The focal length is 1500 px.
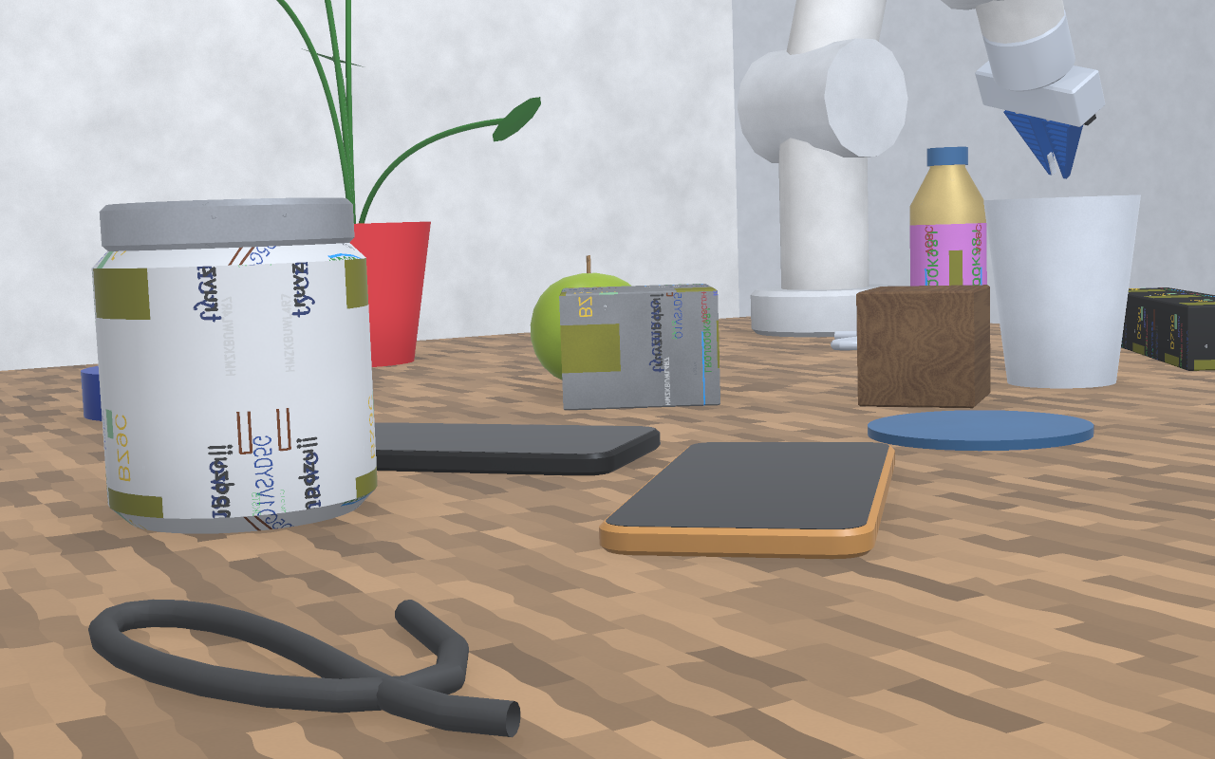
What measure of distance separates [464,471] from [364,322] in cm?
9.3

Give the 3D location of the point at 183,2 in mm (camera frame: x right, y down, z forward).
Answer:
(-356, -316, 1255)

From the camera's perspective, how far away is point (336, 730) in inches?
11.00

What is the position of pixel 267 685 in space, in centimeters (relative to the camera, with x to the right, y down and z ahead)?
(-6.6, 5.9, 29.1)

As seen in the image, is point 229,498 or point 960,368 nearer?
point 229,498

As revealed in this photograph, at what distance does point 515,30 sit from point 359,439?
983mm

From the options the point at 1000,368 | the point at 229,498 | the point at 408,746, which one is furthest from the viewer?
the point at 1000,368

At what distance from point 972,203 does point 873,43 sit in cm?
15.0

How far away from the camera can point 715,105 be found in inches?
60.00

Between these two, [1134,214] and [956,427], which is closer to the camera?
[956,427]

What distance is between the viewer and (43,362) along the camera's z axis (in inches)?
48.06

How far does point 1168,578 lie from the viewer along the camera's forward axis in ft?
1.220

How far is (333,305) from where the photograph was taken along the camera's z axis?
474mm

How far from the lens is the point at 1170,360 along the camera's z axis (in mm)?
860

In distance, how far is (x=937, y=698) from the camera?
0.938 feet

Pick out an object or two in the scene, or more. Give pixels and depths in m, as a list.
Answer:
- cup (1062, 286): 0.756 m
- cube (924, 346): 0.707 m

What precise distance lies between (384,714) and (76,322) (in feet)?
3.377

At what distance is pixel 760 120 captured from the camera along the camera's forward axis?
3.847ft
